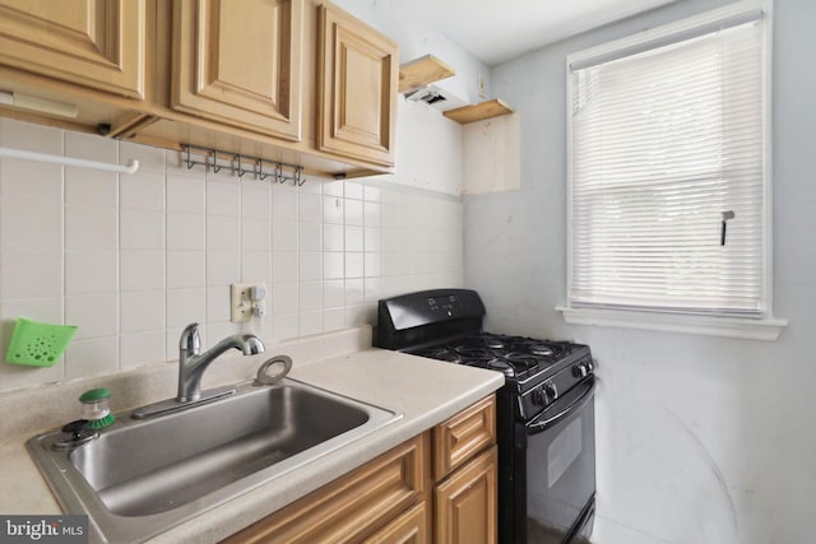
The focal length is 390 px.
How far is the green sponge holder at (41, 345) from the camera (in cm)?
89.9
